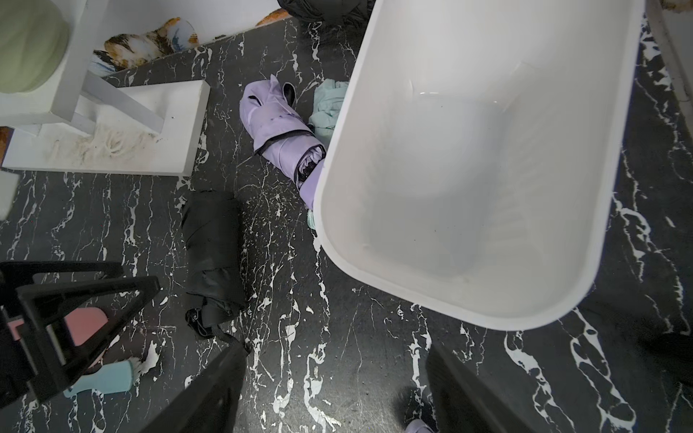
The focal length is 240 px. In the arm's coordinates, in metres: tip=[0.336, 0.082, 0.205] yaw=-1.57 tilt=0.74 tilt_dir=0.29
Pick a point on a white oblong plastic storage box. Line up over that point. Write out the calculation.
White oblong plastic storage box: at (338, 157)
Going straight down, the gripper lands at: (380, 308)
Offset right in the picture ≈ -0.018 m
Offset up in the picture ≈ 0.114 m
Picture right, in the arm's axes = (cos(yaw), sin(yaw)) = (cos(-1.57), sin(-1.57)) = (0.001, -1.000)
Picture up, in the arm's axes = (-sin(yaw), cos(yaw)) = (1.000, 0.001)
Move = offset right × picture right + offset up × picture up = -0.018 × (0.001, -1.000) + 0.114 × (1.000, 0.001) = (0.114, 0.018) m
Target = tip + move = (0.336, 0.082) + (0.114, 0.018) = (0.450, 0.100) m
Distance to move = √(0.114² + 0.018²) = 0.115 m
Lined up before moving (within 0.02 m)? 0.115 ≥ 0.02, so no
